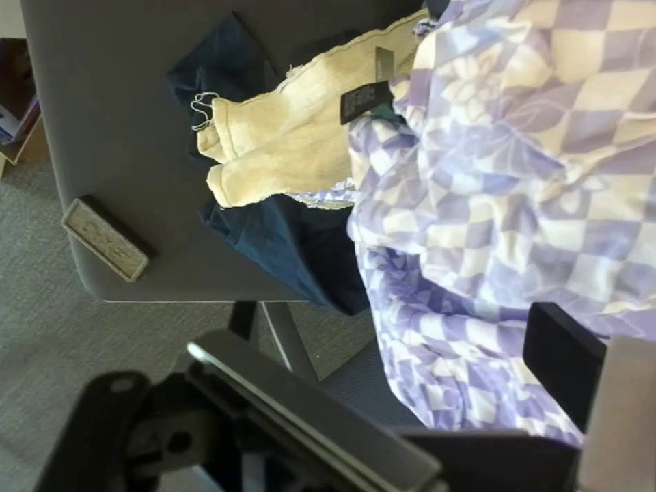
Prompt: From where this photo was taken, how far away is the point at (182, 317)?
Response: The depth is 161.4 centimeters.

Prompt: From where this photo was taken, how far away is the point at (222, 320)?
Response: The depth is 159.3 centimeters.

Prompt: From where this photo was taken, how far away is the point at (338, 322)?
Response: The depth is 155.8 centimeters.

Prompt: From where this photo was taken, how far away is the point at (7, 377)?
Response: The depth is 183.2 centimeters.

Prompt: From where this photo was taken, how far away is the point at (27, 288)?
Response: The depth is 166.6 centimeters.

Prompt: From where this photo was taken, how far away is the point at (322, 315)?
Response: The depth is 155.5 centimeters.

